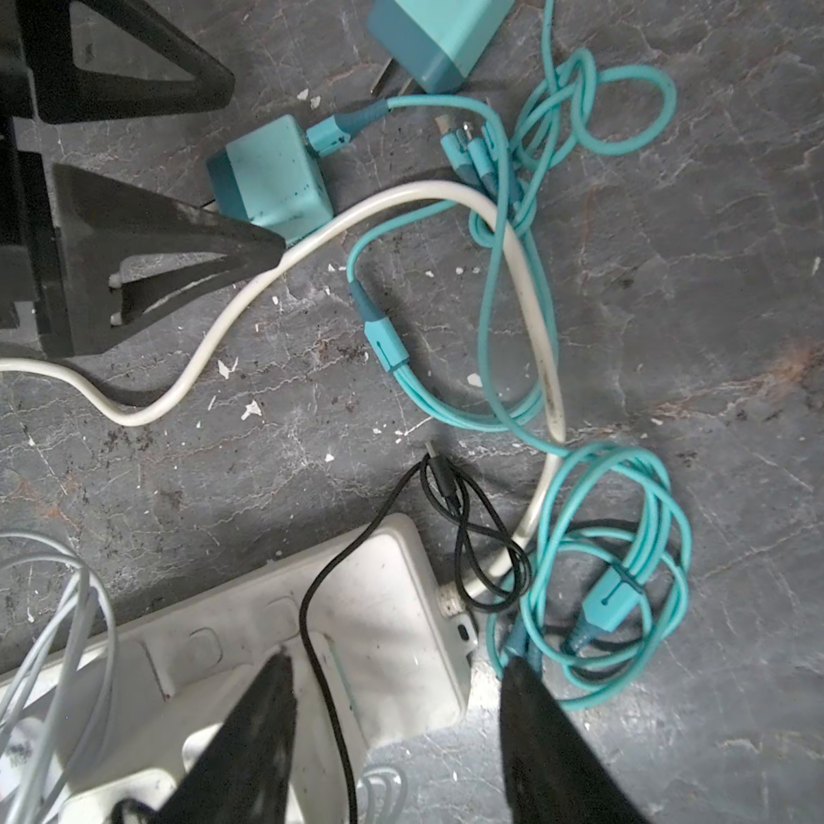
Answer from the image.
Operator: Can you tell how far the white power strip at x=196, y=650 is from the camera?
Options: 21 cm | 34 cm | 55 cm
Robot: 21 cm
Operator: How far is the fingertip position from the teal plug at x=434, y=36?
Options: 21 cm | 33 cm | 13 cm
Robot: 21 cm
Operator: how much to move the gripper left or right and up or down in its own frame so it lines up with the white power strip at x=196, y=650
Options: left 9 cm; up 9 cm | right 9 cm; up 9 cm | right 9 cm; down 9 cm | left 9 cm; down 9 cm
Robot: left 9 cm; down 9 cm
